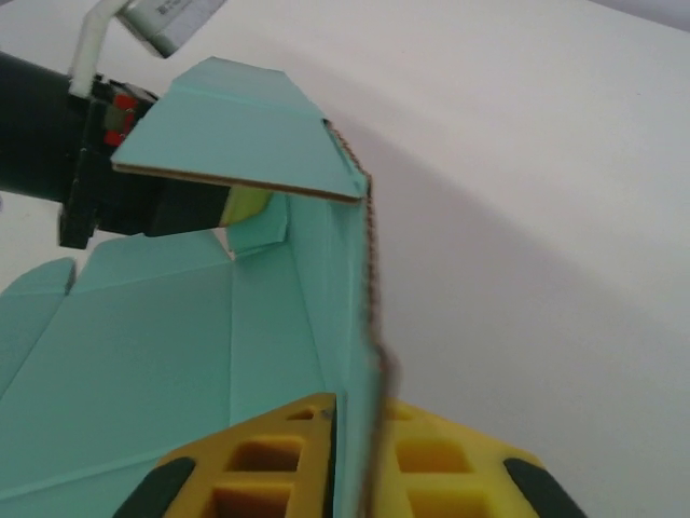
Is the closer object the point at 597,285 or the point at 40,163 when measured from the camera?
the point at 40,163

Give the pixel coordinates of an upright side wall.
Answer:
[350, 323]

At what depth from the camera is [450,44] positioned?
38.5 centimetres

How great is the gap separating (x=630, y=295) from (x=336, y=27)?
1.140 ft

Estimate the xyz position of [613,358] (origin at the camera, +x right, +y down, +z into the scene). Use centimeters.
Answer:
(14.4, 5.4, 22.6)

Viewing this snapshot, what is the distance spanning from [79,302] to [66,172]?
0.11 metres

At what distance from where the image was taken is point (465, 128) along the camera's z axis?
0.33m

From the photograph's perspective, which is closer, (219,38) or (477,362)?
(477,362)

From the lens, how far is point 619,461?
0.658ft

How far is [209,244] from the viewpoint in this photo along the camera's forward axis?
0.941ft

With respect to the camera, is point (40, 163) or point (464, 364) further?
point (464, 364)

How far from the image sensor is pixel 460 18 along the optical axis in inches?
16.00

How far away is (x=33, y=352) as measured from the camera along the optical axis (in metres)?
0.24

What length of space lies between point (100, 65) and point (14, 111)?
290 millimetres

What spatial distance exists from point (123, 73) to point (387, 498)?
17.70 inches

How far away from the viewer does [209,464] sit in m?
0.06

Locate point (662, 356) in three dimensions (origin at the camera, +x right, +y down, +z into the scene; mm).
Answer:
(170, 53, 225)

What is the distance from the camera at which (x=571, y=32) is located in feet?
1.26
